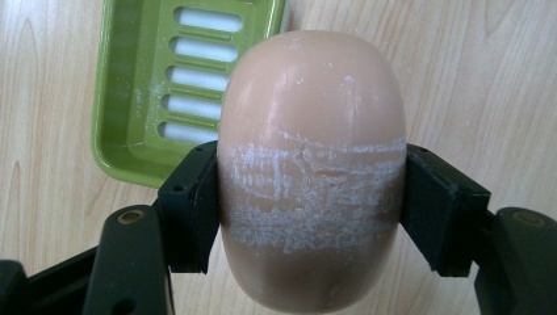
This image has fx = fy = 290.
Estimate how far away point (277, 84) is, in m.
0.066
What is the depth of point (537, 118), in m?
0.164
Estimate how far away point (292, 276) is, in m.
0.073
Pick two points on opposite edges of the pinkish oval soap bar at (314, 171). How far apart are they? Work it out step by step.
Physical span ≈ 4.9 cm
Endpoints: (218, 171), (403, 171)
Apparent span = 403 − 218 = 185 px
